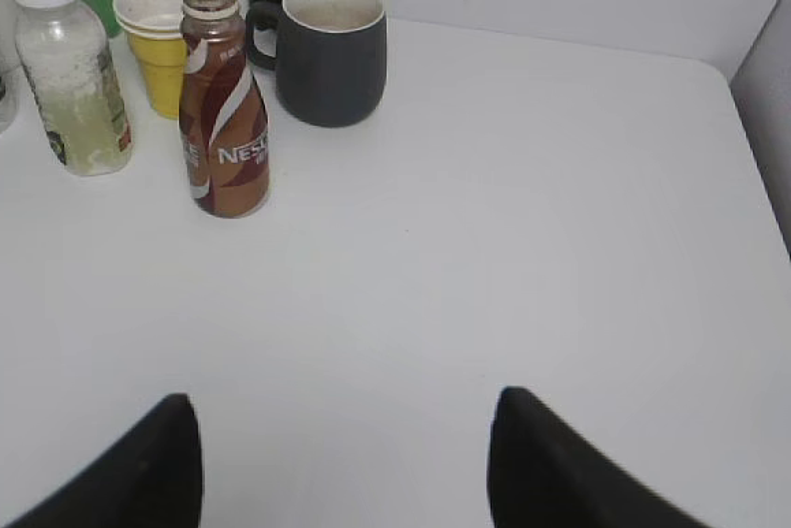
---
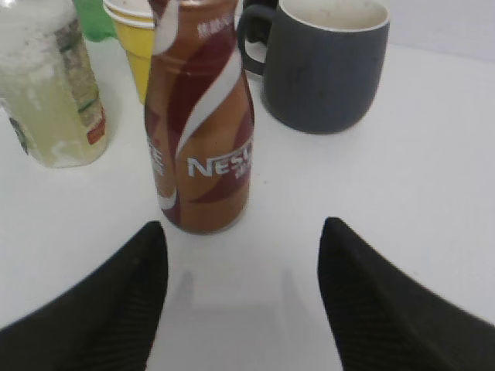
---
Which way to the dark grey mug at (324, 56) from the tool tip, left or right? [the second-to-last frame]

left

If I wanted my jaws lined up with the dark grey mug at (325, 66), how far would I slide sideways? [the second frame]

5.6 centimetres to the right

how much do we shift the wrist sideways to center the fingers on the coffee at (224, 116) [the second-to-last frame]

7.0 centimetres to the left

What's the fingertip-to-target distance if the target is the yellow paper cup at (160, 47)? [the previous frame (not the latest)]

about 43.6 centimetres

